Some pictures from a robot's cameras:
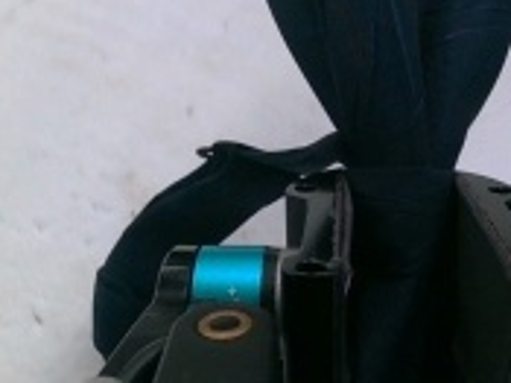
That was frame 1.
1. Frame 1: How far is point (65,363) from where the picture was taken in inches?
Roughly 6.7 in
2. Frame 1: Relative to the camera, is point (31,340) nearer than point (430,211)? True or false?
False
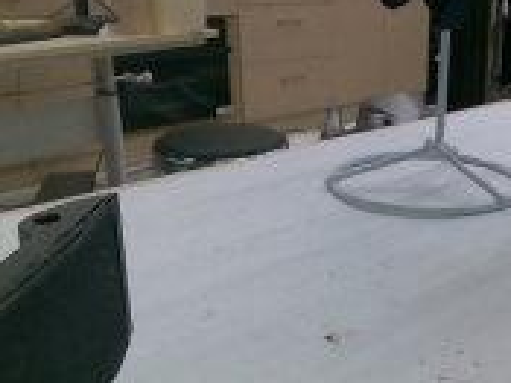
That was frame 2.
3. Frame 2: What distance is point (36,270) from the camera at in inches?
Roughly 2.9 in
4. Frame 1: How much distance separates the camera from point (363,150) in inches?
Roughly 4.0 in
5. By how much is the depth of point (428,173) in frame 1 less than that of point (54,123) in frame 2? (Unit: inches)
74.7 in
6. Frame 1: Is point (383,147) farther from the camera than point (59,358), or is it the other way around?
Point (59,358)
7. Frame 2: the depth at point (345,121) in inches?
Roughly 132.4 in
